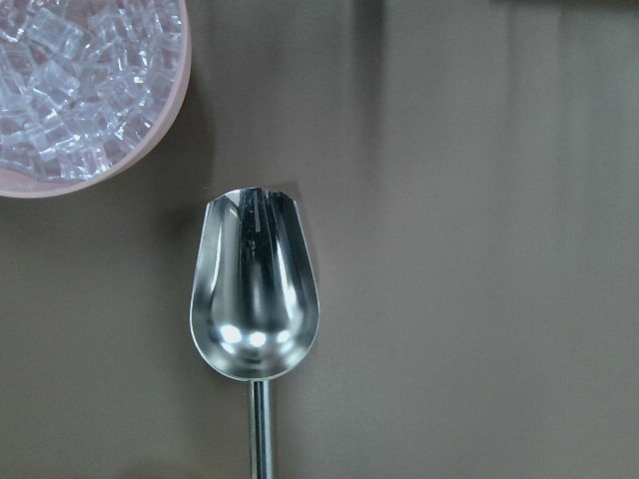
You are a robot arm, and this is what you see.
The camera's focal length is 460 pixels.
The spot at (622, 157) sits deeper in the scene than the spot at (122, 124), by 2.6 inches.
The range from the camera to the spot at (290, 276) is 14.0 inches.
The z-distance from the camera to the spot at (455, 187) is 14.7 inches.
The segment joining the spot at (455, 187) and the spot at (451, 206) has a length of 0.6 inches.
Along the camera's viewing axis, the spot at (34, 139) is 12.1 inches out.
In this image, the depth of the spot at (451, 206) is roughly 14.8 inches.
